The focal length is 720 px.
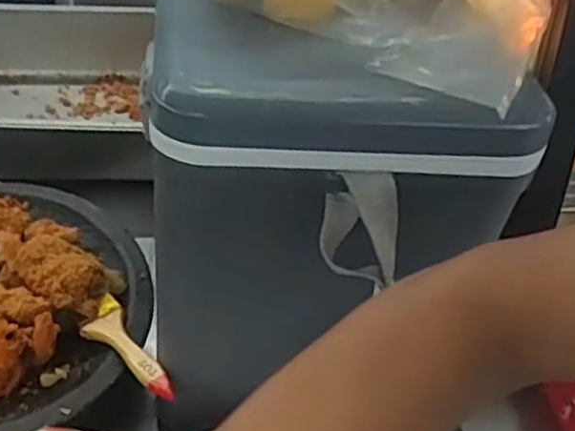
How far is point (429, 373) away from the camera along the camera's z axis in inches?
13.65

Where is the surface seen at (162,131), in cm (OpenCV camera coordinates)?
(-7.4, -4.9, 42.9)

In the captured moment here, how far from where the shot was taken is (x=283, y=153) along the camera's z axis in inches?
17.11

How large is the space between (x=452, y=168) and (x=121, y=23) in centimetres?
72.4

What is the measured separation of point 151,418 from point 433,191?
1.052ft

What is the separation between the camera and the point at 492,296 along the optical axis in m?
0.345

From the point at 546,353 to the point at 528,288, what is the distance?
0.030 meters

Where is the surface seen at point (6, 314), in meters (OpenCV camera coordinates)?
(-0.237, 0.083, 0.582)

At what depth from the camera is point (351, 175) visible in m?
0.451

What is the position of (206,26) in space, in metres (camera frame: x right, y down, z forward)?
(-0.055, -0.125, 0.496)

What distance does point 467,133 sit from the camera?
17.42 inches

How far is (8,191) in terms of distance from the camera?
0.741 m

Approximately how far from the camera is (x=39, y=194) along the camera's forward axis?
74.7cm

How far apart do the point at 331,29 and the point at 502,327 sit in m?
0.243

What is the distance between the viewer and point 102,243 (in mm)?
706

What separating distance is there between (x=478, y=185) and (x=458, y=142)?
0.039 meters

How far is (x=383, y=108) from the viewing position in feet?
1.444
